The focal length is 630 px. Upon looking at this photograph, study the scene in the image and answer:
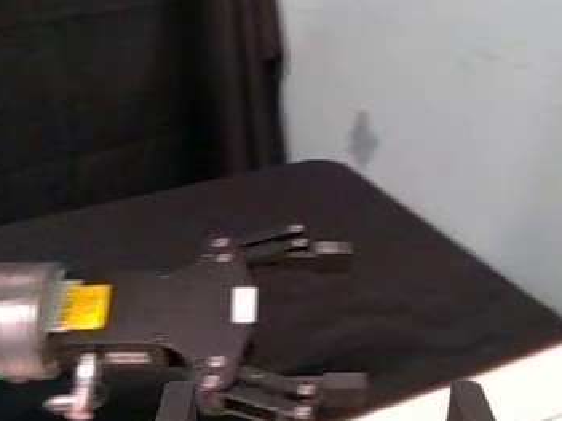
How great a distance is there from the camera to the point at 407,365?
440 mm

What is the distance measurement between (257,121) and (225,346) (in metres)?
0.626

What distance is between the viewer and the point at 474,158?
21.59 inches

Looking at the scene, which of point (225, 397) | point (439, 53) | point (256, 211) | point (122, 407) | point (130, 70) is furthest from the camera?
point (130, 70)

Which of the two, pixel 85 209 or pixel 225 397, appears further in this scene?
pixel 85 209

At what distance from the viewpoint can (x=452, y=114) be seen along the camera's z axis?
1.841 ft

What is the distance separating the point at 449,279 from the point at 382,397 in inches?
5.68

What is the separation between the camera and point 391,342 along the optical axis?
46.2cm

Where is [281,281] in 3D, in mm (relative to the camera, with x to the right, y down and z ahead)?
(1, 61, 543)

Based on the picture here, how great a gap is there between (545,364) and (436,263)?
136mm

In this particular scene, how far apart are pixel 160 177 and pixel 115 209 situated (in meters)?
0.269

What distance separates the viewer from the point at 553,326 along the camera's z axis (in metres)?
0.464

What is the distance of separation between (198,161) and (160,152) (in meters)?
0.067

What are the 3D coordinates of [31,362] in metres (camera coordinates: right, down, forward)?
(-0.118, 0.072, 0.299)

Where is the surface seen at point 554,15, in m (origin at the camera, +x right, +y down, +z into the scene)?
(0.191, -0.136, 0.428)

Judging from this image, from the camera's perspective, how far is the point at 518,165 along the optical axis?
501mm

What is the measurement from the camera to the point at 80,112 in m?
0.860

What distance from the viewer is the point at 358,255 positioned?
1.850 ft

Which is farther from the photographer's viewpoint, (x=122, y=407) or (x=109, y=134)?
(x=109, y=134)

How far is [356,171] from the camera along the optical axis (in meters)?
0.711

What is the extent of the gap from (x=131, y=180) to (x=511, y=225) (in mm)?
583

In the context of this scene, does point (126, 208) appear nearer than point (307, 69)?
Yes

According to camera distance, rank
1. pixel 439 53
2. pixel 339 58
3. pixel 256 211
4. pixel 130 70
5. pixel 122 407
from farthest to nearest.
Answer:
1. pixel 130 70
2. pixel 339 58
3. pixel 256 211
4. pixel 439 53
5. pixel 122 407
